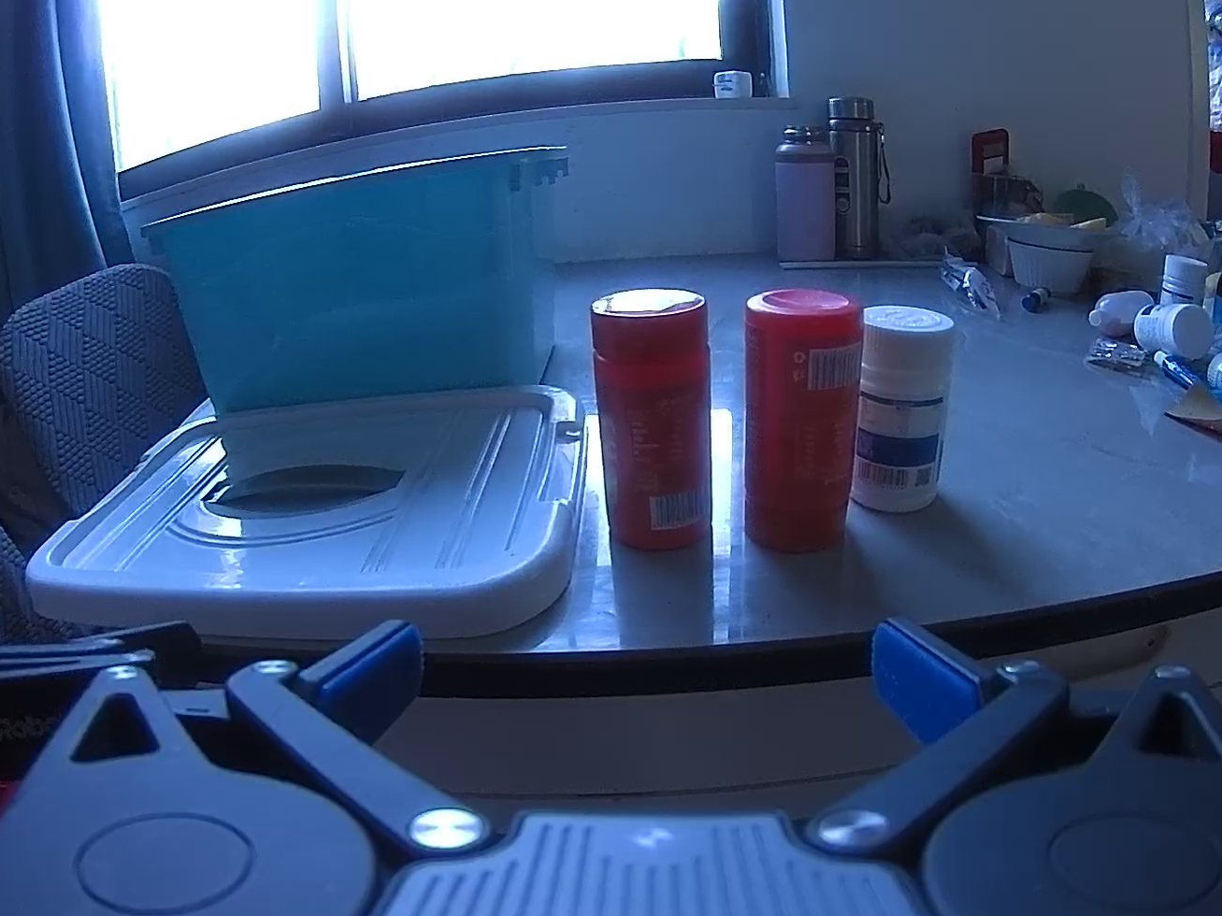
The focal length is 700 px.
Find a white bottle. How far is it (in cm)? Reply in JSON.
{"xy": [905, 406], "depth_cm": 30.0}
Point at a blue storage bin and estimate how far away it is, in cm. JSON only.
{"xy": [361, 281], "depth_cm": 41.7}
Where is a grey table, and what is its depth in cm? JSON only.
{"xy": [1081, 524], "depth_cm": 30.2}
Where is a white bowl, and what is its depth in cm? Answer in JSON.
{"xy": [1048, 253], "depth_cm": 70.8}
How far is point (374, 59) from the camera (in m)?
0.972
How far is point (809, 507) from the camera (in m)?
0.291
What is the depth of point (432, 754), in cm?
25.5
